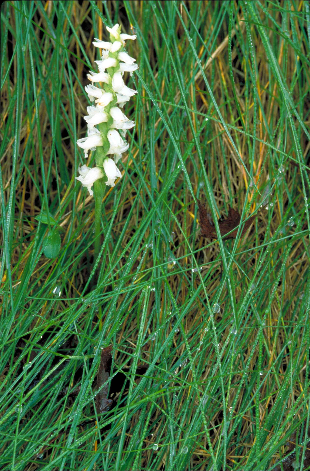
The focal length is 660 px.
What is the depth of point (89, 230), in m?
0.292
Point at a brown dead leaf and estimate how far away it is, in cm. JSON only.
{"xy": [102, 379], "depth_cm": 25.3}
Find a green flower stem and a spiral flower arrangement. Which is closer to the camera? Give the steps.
Green flower stem: at (97, 215), depth ≈ 27.0 cm
Spiral flower arrangement: at (107, 111), depth ≈ 24.3 cm
Depths: 24.3 < 27.0
Closer: spiral flower arrangement
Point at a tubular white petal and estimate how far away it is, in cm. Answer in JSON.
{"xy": [89, 176], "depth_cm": 25.3}
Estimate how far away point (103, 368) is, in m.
0.254
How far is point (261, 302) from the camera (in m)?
0.277
